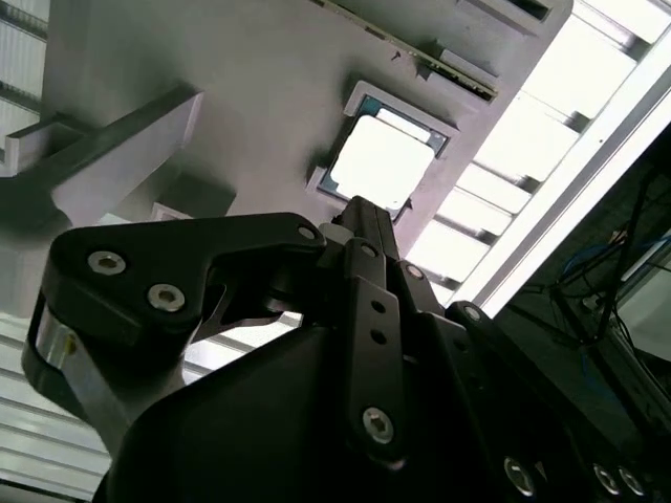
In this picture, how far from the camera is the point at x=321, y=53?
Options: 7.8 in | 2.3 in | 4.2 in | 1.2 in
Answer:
7.8 in
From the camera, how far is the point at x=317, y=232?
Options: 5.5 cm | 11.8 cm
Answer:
11.8 cm
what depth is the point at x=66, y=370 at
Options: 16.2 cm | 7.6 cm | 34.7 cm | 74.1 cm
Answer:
7.6 cm
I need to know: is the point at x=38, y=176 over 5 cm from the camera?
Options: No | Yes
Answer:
Yes
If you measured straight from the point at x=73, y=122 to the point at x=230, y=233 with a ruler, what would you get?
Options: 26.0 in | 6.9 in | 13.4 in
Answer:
6.9 in
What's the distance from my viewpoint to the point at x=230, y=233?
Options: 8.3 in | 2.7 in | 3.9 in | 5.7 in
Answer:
3.9 in
